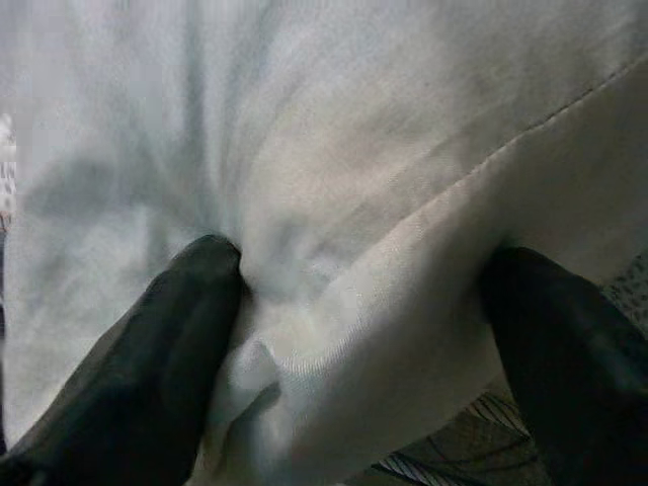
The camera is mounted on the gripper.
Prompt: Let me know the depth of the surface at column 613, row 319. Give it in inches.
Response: Depth: 2.6in.

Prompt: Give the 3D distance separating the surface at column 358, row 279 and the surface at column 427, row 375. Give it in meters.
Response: That's roughly 0.032m.

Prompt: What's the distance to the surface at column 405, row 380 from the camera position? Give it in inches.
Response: 3.3in, roughly.

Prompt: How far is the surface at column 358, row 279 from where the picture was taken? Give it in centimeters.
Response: Close to 7.1cm.

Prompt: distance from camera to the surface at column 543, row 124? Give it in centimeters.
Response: Estimated at 6.9cm.

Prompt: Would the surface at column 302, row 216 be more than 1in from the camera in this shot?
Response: yes

